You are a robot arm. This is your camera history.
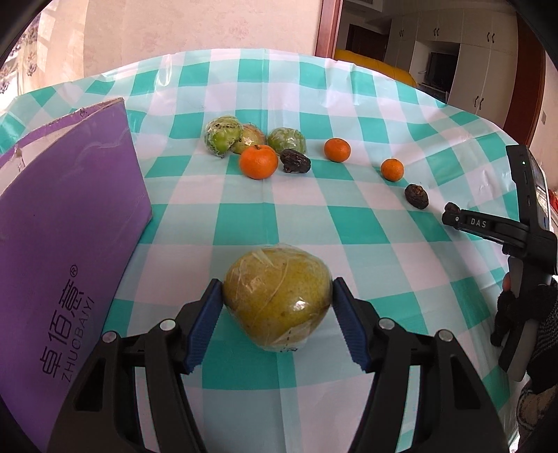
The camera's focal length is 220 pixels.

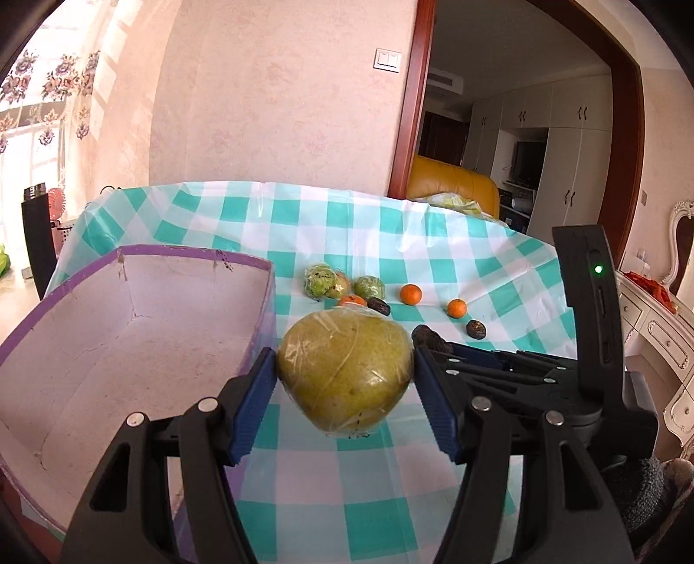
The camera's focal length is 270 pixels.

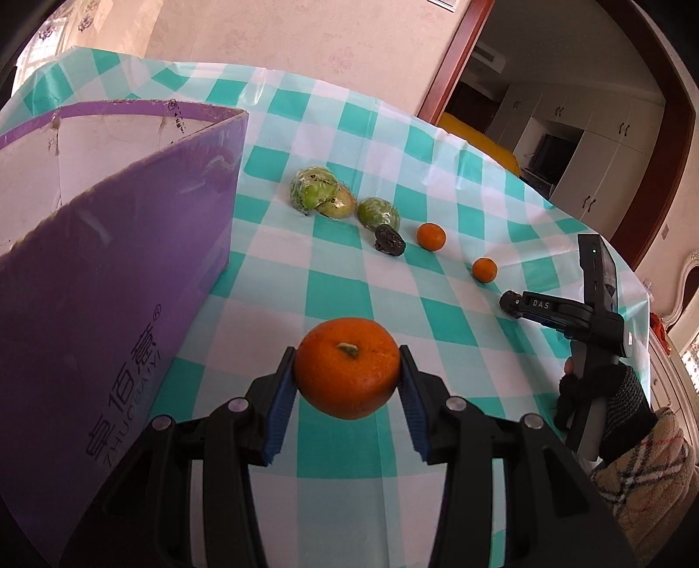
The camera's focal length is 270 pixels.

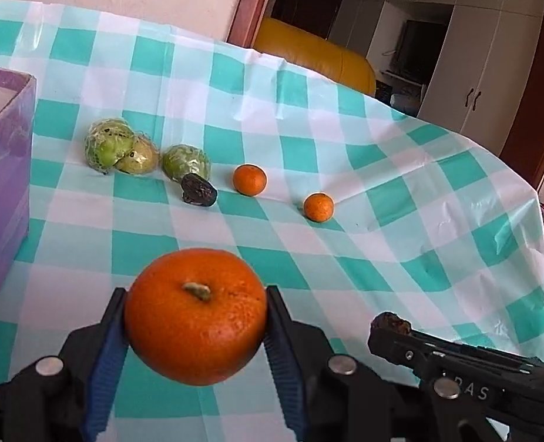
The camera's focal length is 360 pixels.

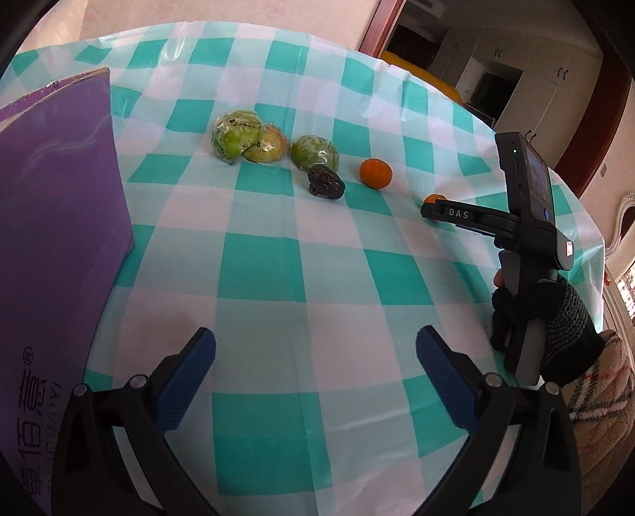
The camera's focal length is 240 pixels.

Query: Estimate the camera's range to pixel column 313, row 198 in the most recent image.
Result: 0.239 m or so.
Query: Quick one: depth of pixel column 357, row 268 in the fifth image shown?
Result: 0.193 m from the camera.
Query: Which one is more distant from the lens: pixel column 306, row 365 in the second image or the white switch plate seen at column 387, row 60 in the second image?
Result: The white switch plate seen at column 387, row 60 in the second image is deeper.
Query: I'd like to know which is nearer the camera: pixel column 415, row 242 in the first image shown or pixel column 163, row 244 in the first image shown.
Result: Pixel column 163, row 244 in the first image shown is nearer.
